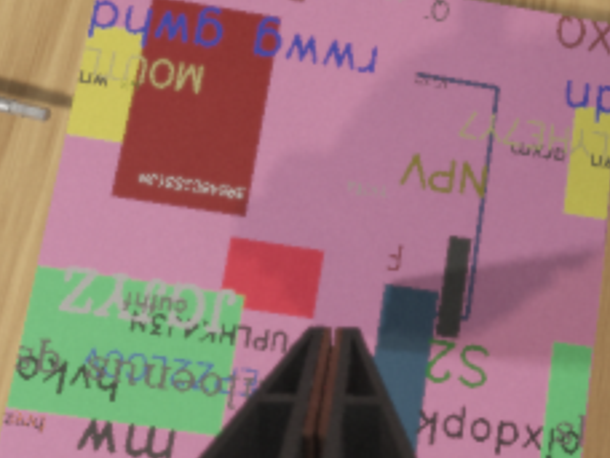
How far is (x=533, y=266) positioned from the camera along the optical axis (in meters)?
0.154

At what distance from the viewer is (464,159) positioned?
6.06 inches

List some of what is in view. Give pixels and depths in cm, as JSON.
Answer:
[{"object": "book", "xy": [282, 220], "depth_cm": 15.9}]

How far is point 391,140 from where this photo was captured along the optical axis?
15.5 centimetres

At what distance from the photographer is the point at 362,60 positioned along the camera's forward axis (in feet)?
0.507

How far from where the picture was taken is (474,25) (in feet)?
0.497

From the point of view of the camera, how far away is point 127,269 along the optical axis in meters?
0.162

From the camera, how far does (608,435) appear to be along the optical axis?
0.175m

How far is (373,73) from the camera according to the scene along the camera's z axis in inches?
6.08
